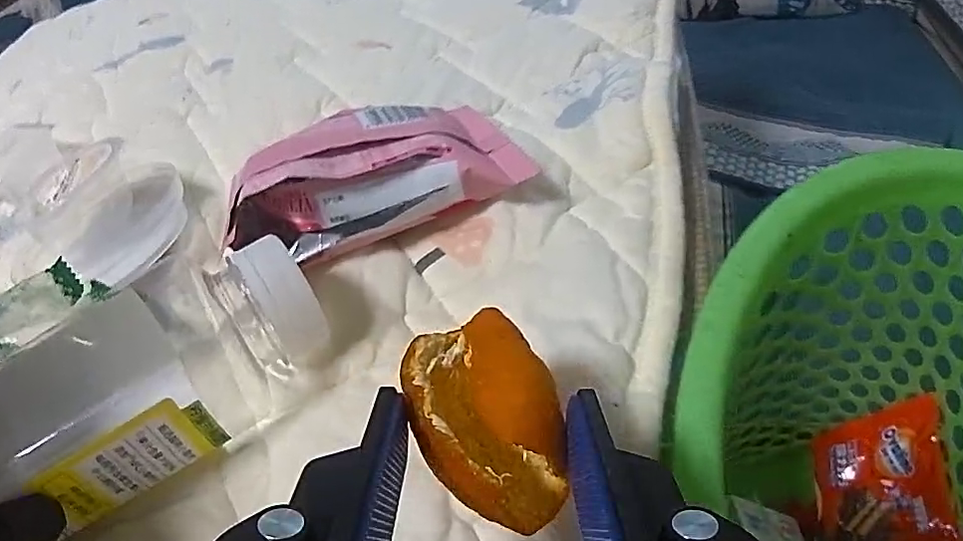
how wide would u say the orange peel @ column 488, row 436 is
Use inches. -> 1.2
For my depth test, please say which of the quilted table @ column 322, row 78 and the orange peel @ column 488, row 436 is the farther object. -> quilted table
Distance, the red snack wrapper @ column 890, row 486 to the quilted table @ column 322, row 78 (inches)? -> 15.8
